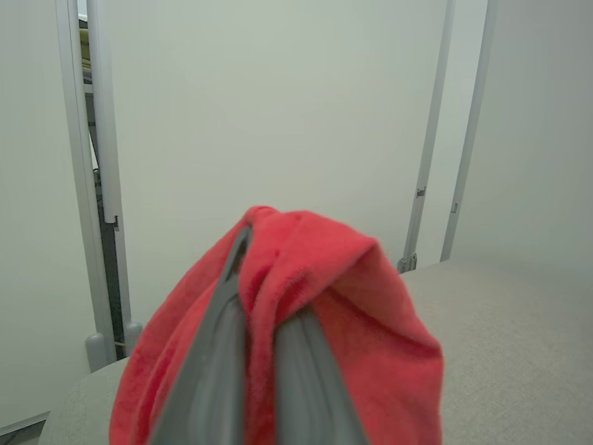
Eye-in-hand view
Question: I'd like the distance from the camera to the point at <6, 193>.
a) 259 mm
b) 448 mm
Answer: b

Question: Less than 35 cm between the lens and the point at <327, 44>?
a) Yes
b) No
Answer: b

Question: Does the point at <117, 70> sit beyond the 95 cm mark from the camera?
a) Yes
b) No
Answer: b

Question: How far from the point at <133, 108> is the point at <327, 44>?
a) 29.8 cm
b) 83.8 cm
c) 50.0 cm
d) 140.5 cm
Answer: c

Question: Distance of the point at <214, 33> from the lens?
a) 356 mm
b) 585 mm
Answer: b

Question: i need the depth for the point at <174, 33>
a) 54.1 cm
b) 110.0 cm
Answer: a

